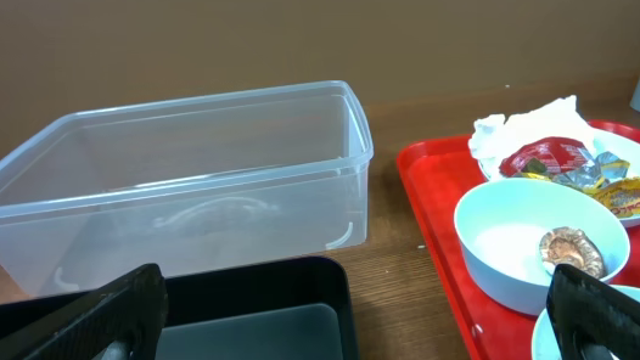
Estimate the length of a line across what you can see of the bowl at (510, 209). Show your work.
True size ≈ 11.5 cm
Edge pixels: (467, 268), (602, 206)
Size in pixels = √((602 − 467)² + (268 − 206)²) = 149 px
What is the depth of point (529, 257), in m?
0.323
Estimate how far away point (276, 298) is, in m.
0.294
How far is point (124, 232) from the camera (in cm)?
30.3
